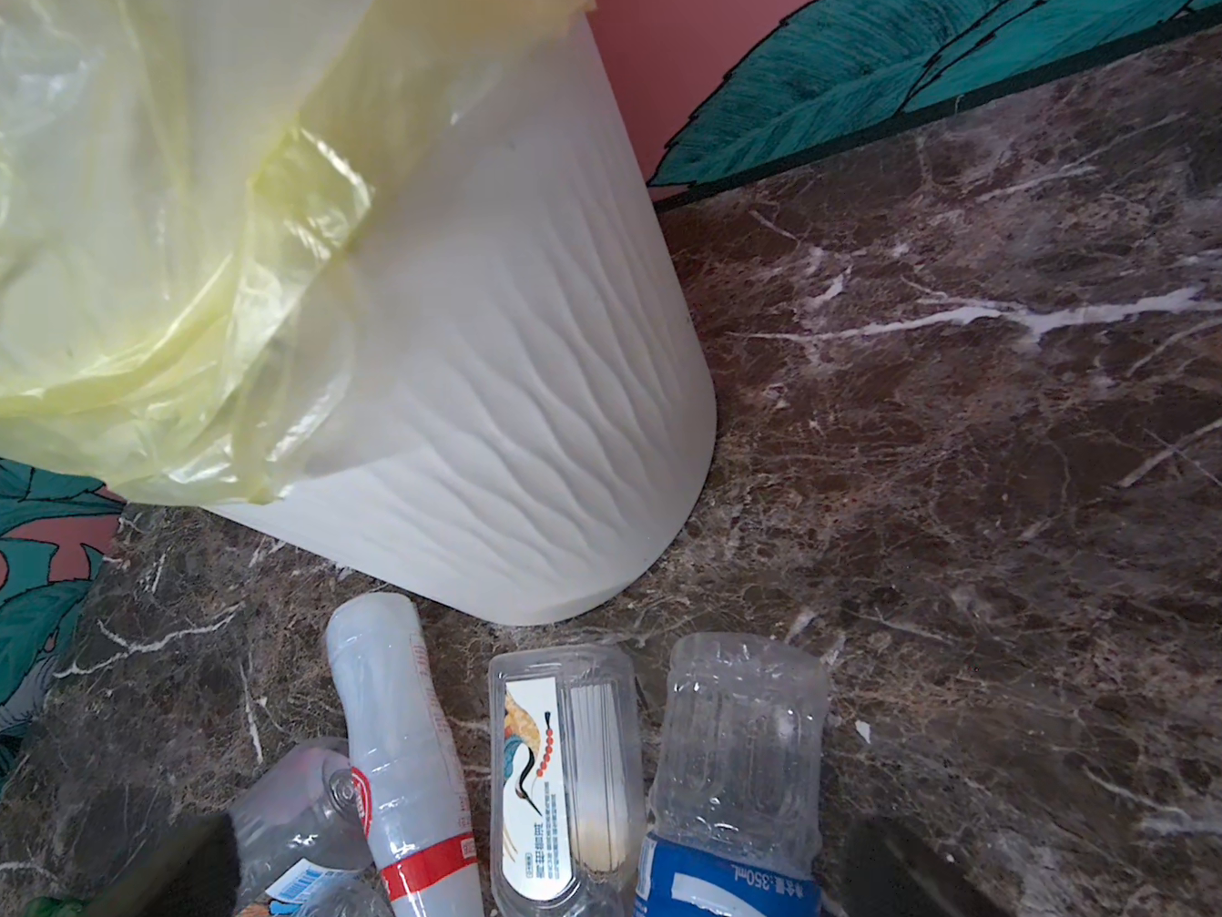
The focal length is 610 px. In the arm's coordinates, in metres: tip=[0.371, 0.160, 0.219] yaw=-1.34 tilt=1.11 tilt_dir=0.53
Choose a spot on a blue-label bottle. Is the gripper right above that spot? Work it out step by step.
Blue-label bottle: at (728, 882)
Spot straight below the gripper: (760, 886)
Error right in the picture ≈ -0.009 m
Error up in the picture ≈ 0.001 m
Picture right, in the arm's axes = (cos(yaw), sin(yaw)) = (cos(-1.34), sin(-1.34)) = (0.229, -0.973)
Picture up, in the arm's axes = (-sin(yaw), cos(yaw)) = (0.973, 0.229)
Move = error right · picture right + error up · picture up = -0.009 · (0.229, -0.973) + 0.001 · (0.973, 0.229) = (-0.001, 0.009) m
Target = tip + move = (0.371, 0.160) + (-0.001, 0.009) = (0.370, 0.169) m
Length of the move = √((-0.001)² + 0.009²) = 0.009 m
Lined up (within 0.02 m)? 0.009 < 0.02, so yes
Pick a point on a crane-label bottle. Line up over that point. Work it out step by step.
Crane-label bottle: at (563, 786)
Spot straight below the gripper: (760, 886)
Error right in the picture ≈ -0.069 m
Error up in the picture ≈ 0.033 m
Picture right, in the arm's axes = (cos(yaw), sin(yaw)) = (cos(-1.34), sin(-1.34)) = (0.229, -0.973)
Picture up, in the arm's axes = (-sin(yaw), cos(yaw)) = (0.973, 0.229)
Move = error right · picture right + error up · picture up = -0.069 · (0.229, -0.973) + 0.033 · (0.973, 0.229) = (0.016, 0.075) m
Target = tip + move = (0.371, 0.160) + (0.016, 0.075) = (0.387, 0.235) m
Length of the move = √(0.016² + 0.075²) = 0.077 m
Already lined up (within 0.02 m)? 0.077 ≥ 0.02, so no
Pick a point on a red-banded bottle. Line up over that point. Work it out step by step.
Red-banded bottle: at (416, 786)
Spot straight below the gripper: (760, 886)
Error right in the picture ≈ -0.156 m
Error up in the picture ≈ 0.040 m
Picture right, in the arm's axes = (cos(yaw), sin(yaw)) = (cos(-1.34), sin(-1.34)) = (0.229, -0.973)
Picture up, in the arm's axes = (-sin(yaw), cos(yaw)) = (0.973, 0.229)
Move = error right · picture right + error up · picture up = -0.156 · (0.229, -0.973) + 0.040 · (0.973, 0.229) = (0.003, 0.161) m
Target = tip + move = (0.371, 0.160) + (0.003, 0.161) = (0.374, 0.321) m
Length of the move = √(0.003² + 0.161²) = 0.161 m
Already lined up (within 0.02 m)? 0.161 ≥ 0.02, so no
